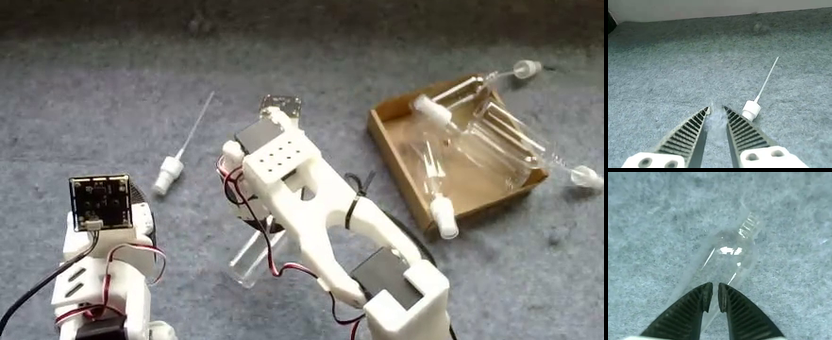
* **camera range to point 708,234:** 123mm
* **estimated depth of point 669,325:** 85mm
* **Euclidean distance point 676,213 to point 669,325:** 66mm
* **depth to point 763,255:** 136mm
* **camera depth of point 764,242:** 130mm
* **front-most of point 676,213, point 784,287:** Point 676,213
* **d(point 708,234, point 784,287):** 83mm
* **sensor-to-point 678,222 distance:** 118mm
